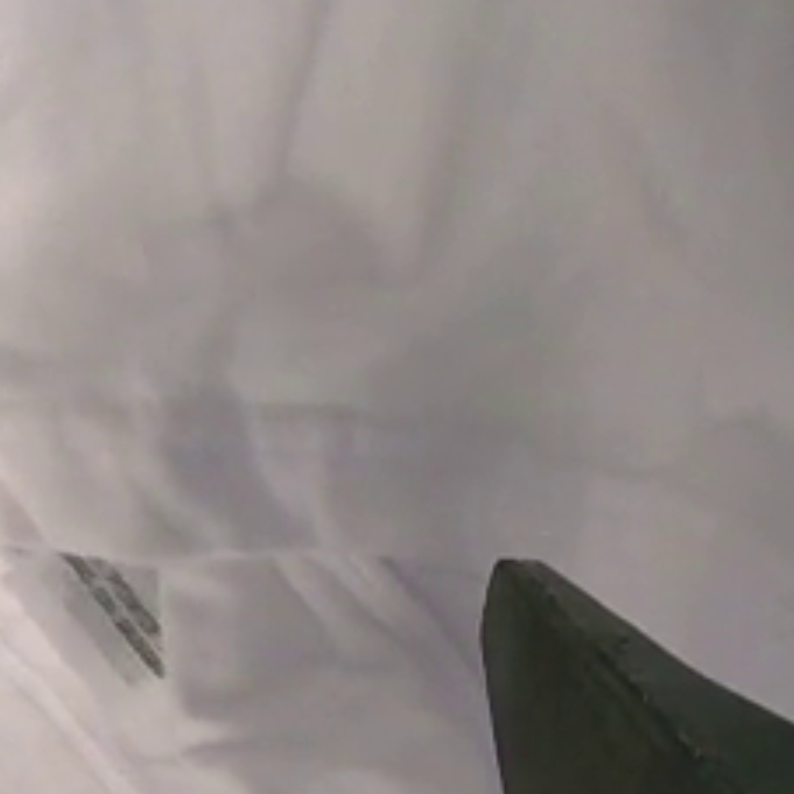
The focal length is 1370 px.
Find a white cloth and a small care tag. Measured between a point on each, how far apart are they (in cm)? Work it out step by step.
White cloth: at (250, 162), depth ≈ 21.9 cm
Small care tag: at (110, 599), depth ≈ 24.0 cm
Offset across the image ≈ 7.4 cm
Depth offset = 24.0 - 21.9 = 2.1 cm
Distance = √(offset across the image² + depth offset²) = √(7.4² + 2.1²) = 7.7 cm
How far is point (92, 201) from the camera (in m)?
0.230
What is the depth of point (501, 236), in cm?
21.0
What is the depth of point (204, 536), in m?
0.232
